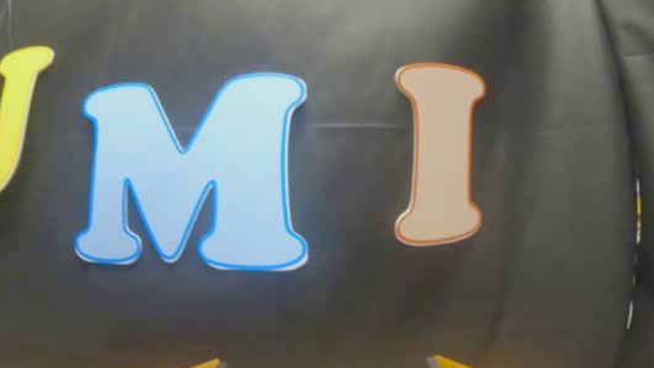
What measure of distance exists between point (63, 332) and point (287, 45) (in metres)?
0.678

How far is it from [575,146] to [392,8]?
0.450m

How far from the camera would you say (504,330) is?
647 mm

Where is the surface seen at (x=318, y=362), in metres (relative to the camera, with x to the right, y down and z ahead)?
(-0.013, 0.330, 0.588)

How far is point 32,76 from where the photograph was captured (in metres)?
0.536

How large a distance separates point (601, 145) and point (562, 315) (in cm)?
37.5

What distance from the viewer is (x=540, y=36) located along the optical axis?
0.686 meters

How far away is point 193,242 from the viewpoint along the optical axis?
56.2 centimetres

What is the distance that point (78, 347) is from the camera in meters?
0.520

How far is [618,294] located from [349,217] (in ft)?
1.825

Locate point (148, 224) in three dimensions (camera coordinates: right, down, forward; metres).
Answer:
(-0.268, 0.068, 0.549)

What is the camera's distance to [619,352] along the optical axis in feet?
1.846

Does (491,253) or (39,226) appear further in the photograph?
(491,253)

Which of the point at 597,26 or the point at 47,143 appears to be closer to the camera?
the point at 47,143

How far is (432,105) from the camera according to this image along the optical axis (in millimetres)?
625

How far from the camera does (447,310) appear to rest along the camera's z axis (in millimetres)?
640

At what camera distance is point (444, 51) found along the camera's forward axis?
660mm

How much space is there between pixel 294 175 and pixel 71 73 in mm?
448

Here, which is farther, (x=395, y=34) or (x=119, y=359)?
(x=395, y=34)

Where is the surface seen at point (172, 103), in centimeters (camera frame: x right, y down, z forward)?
(-24.8, -14.8, 59.5)

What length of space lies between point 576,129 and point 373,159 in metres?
0.413
